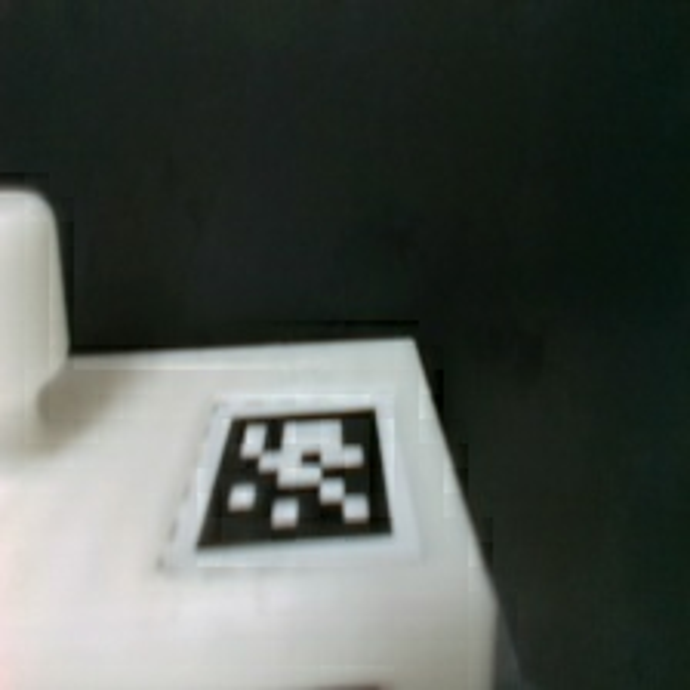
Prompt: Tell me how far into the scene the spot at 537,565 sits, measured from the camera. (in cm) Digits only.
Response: 9.8

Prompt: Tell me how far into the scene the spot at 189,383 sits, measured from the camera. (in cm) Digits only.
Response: 8.4

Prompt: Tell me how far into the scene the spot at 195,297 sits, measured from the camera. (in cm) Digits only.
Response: 8.6

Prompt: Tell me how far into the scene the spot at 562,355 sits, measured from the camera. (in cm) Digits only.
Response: 9.1

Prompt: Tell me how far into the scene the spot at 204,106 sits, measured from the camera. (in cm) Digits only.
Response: 8.0

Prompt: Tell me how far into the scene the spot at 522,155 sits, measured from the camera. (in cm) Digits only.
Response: 8.4

